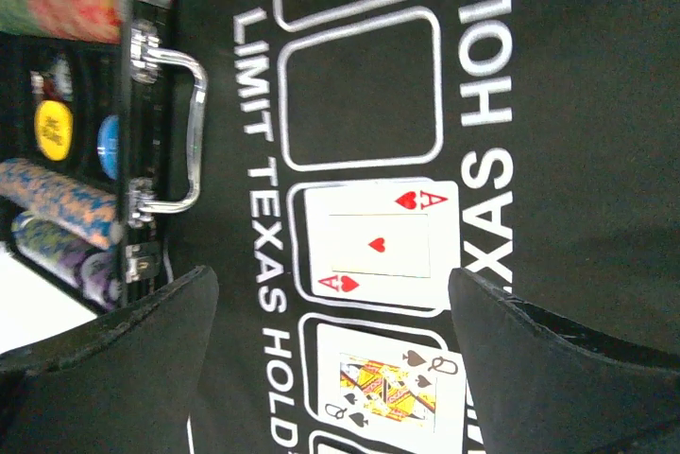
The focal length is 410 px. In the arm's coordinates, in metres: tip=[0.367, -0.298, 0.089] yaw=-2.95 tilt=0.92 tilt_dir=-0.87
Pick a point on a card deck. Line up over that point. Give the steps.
Card deck: pixel (383, 226)
Spot straight below the gripper: (405, 248)
Offset right in the picture ≈ -0.012 m
Offset up in the picture ≈ 0.012 m
Picture right, in the arm's axes = (cos(yaw), sin(yaw)) = (cos(-2.95), sin(-2.95)) = (-0.982, -0.190)
Picture up, in the arm's axes = (-sin(yaw), cos(yaw)) = (0.190, -0.982)
Move = offset right × picture right + offset up × picture up = -0.012 × (-0.982, -0.190) + 0.012 × (0.190, -0.982) = (0.014, -0.010) m
New position = tip + move = (0.367, -0.298) + (0.014, -0.010) = (0.381, -0.308) m
Length of the move = √(0.014² + (-0.010)²) = 0.017 m
Already lined up (within 0.02 m)? 0.017 < 0.02, so yes
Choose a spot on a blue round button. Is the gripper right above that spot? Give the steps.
Blue round button: pixel (106, 156)
Spot straight below the gripper: (405, 248)
Offset right in the picture ≈ -0.229 m
Offset up in the picture ≈ 0.054 m
Picture right, in the arm's axes = (cos(yaw), sin(yaw)) = (cos(-2.95), sin(-2.95)) = (-0.982, -0.190)
Picture up, in the arm's axes = (-sin(yaw), cos(yaw)) = (0.190, -0.982)
Move = offset right × picture right + offset up × picture up = -0.229 × (-0.982, -0.190) + 0.054 × (0.190, -0.982) = (0.235, -0.010) m
New position = tip + move = (0.367, -0.298) + (0.235, -0.010) = (0.602, -0.308) m
Length of the move = √(0.235² + (-0.010)²) = 0.235 m
Lined up (within 0.02 m)? 0.235 ≥ 0.02, so no
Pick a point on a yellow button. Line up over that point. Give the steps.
Yellow button: pixel (53, 115)
Spot straight below the gripper: (405, 248)
Offset right in the picture ≈ -0.309 m
Offset up in the picture ≈ 0.091 m
Picture right, in the arm's axes = (cos(yaw), sin(yaw)) = (cos(-2.95), sin(-2.95)) = (-0.982, -0.190)
Picture up, in the arm's axes = (-sin(yaw), cos(yaw)) = (0.190, -0.982)
Move = offset right × picture right + offset up × picture up = -0.309 × (-0.982, -0.190) + 0.091 × (0.190, -0.982) = (0.321, -0.031) m
New position = tip + move = (0.367, -0.298) + (0.321, -0.031) = (0.688, -0.329) m
Length of the move = √(0.321² + (-0.031)²) = 0.322 m
Already lined up (within 0.02 m)? 0.322 ≥ 0.02, so no
